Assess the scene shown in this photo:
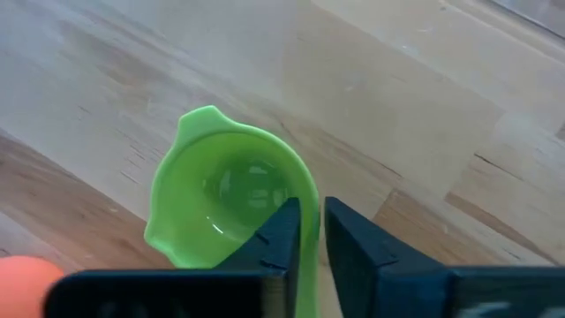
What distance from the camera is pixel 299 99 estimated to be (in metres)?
0.133

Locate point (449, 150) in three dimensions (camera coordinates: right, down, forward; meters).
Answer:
(0.071, -0.004, 0.126)

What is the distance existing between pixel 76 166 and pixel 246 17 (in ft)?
0.394

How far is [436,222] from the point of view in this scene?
130mm

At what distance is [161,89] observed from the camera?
0.142 meters

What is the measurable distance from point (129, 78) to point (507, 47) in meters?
0.174

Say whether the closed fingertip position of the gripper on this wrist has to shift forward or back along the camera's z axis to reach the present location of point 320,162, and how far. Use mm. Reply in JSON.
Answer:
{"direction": "forward", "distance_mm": 26}

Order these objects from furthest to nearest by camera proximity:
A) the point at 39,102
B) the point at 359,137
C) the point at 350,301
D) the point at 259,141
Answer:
the point at 39,102, the point at 359,137, the point at 259,141, the point at 350,301

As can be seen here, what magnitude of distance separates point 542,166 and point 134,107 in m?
0.191

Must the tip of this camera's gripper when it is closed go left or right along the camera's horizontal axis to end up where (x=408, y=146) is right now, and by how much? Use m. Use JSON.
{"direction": "right", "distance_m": 0.043}

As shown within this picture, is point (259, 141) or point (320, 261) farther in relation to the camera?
point (320, 261)

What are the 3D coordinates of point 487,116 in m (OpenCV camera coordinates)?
(0.086, -0.019, 0.123)

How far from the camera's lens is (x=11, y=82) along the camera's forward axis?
6.07 inches

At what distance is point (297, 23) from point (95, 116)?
0.374ft

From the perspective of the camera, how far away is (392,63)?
12.6 centimetres

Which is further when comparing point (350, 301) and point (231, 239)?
point (231, 239)

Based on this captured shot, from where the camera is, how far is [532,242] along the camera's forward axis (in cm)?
12.5

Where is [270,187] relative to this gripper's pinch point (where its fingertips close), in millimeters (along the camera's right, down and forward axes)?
(-19, -5, 24)

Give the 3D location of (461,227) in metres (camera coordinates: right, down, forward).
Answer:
(0.078, 0.031, 0.129)

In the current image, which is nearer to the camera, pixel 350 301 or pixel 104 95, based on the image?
pixel 350 301

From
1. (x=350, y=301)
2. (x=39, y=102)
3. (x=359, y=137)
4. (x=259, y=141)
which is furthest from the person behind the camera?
(x=39, y=102)

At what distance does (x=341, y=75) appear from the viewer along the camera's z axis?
130 millimetres

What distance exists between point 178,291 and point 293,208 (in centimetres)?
6.0

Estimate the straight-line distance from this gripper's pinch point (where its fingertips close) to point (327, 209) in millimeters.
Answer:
10

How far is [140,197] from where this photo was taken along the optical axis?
0.150 metres

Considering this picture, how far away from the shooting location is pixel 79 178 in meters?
0.154

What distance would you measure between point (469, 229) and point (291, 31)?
12.1 centimetres
